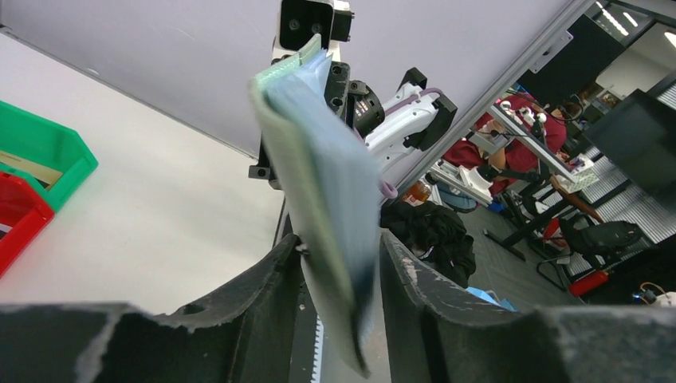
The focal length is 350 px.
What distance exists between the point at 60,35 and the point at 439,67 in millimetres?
849

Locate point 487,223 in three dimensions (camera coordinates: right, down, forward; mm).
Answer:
(1503, 326, 3597)

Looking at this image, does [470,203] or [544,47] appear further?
[470,203]

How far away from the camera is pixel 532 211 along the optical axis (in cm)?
413.6

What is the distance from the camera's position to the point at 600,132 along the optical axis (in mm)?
4016

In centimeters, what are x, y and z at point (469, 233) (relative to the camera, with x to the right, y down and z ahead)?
(117.8, 38.0, 321.3)

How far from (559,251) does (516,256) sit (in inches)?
34.38

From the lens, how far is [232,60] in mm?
785

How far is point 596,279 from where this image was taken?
3.544 metres

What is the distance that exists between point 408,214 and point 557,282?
3.477m

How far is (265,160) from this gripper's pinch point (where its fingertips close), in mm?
143

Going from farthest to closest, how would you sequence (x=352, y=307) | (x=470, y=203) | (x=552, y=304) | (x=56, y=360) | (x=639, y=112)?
(x=639, y=112) > (x=552, y=304) > (x=470, y=203) > (x=352, y=307) > (x=56, y=360)

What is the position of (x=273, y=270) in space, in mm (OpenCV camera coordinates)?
(-20, 22, 98)

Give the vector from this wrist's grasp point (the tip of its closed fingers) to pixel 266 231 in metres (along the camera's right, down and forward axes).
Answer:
(-0.160, 0.064, 0.578)

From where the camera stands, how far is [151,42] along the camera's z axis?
0.763 metres

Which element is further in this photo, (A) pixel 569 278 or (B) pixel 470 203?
(A) pixel 569 278

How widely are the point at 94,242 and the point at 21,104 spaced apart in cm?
31.5

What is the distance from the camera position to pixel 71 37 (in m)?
0.760

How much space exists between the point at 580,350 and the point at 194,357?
46mm

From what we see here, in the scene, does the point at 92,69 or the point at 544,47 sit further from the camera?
the point at 92,69

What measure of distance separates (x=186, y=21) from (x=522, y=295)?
3.161m

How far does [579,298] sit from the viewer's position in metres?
3.683

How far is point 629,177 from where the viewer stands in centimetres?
365.4

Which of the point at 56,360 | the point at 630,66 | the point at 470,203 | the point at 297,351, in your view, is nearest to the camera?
the point at 56,360

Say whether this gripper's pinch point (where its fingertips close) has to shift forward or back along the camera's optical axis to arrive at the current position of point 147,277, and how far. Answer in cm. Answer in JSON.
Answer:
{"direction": "forward", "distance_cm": 37.8}

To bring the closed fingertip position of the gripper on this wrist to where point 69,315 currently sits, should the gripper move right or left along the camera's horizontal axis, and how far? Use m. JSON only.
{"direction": "left", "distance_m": 0.024}

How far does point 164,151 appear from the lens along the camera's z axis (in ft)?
2.343
